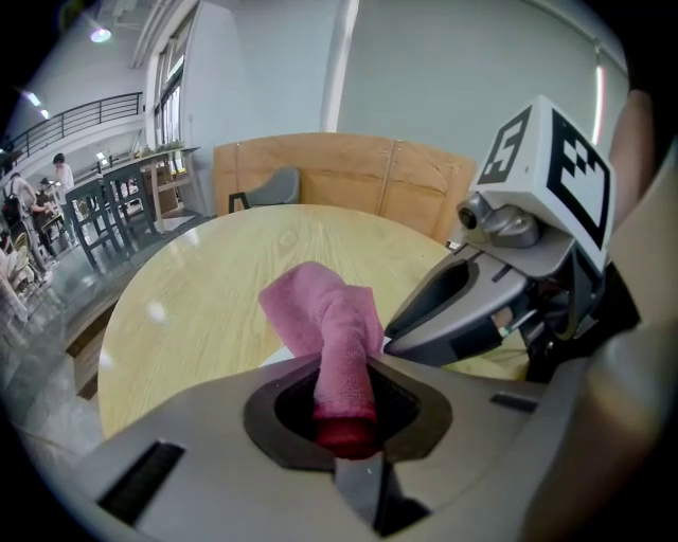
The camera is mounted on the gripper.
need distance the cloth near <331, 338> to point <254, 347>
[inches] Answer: 2.8 in
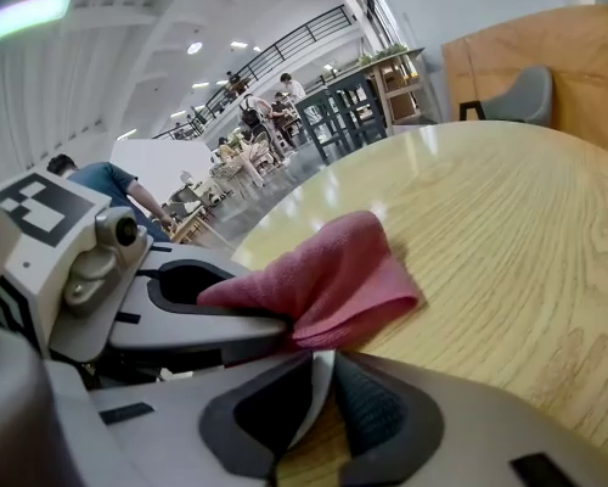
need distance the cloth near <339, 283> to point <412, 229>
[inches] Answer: 3.2 in
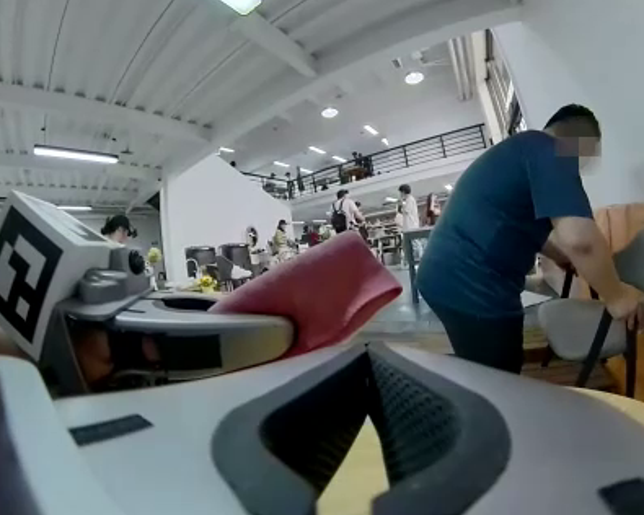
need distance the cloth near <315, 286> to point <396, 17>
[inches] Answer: 99.4 in
